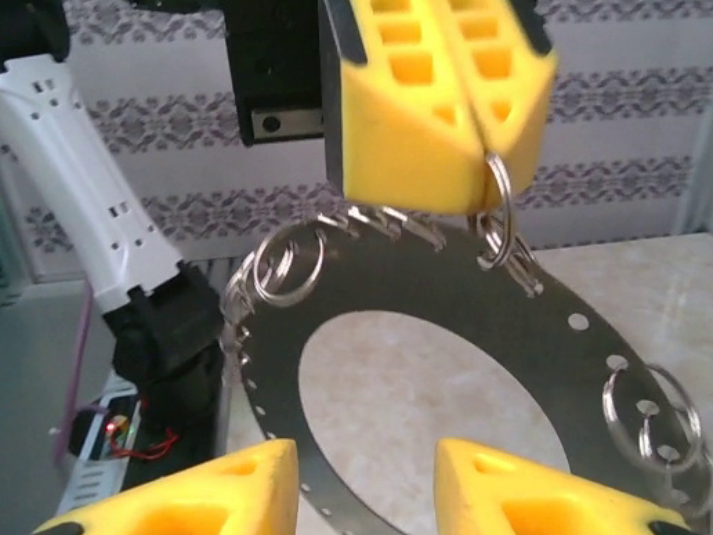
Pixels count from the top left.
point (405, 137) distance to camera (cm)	11
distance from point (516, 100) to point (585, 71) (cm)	73
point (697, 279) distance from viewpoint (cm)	70
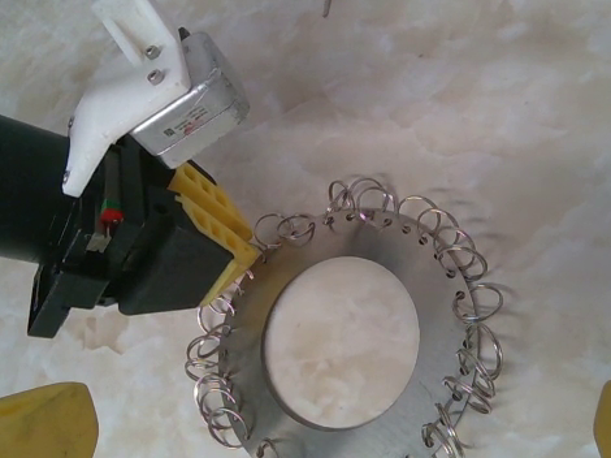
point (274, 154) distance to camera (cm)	33
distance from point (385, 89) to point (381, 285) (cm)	13
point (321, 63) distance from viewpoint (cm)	34
